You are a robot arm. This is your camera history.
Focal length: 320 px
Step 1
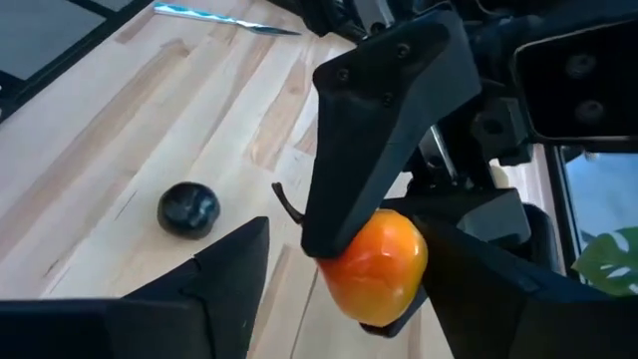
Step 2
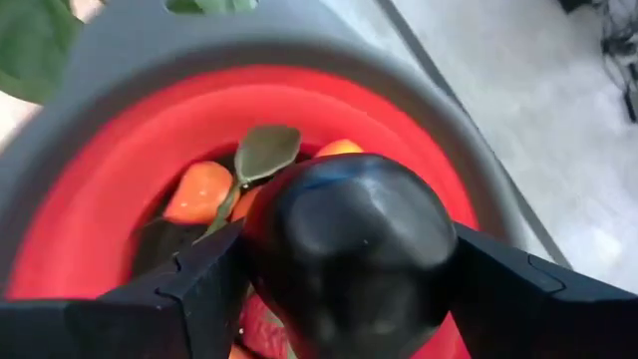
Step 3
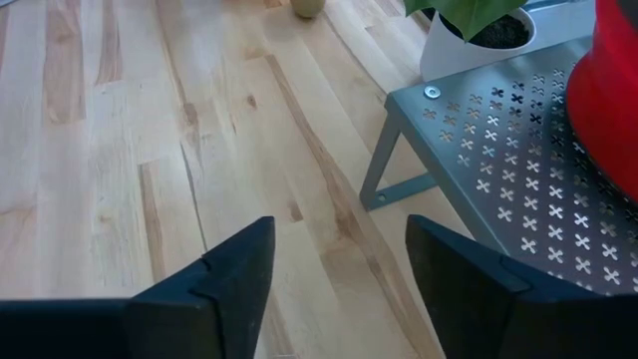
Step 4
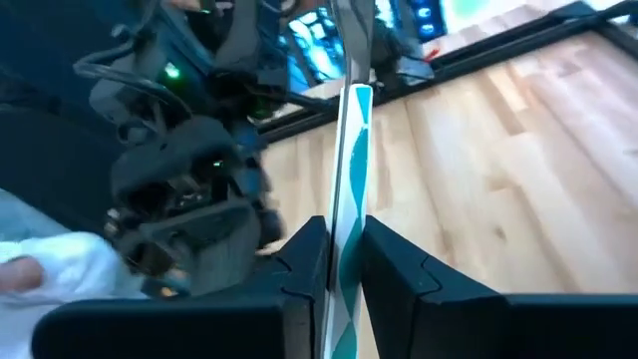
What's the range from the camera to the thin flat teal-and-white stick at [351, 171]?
0.10 metres

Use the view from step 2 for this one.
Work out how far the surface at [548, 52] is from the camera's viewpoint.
1.89 metres

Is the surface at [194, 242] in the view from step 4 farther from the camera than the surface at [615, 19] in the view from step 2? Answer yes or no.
no

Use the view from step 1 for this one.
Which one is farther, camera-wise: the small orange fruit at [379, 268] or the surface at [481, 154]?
the surface at [481, 154]

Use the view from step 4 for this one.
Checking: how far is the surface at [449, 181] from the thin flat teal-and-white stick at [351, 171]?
0.45 metres

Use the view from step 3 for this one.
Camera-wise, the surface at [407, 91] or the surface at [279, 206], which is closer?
the surface at [407, 91]

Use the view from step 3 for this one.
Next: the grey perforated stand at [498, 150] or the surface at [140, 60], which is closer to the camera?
the grey perforated stand at [498, 150]

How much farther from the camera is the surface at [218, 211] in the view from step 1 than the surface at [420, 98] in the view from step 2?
0.18 metres

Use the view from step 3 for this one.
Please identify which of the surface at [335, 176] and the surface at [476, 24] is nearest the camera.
the surface at [476, 24]

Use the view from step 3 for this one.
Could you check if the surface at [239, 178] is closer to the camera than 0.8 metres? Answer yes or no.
yes

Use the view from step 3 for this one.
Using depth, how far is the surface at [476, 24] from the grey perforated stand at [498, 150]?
0.11 metres

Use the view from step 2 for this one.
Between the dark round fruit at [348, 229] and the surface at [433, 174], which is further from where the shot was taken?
the surface at [433, 174]

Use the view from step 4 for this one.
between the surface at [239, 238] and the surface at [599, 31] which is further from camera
the surface at [599, 31]

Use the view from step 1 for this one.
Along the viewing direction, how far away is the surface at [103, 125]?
0.36 metres

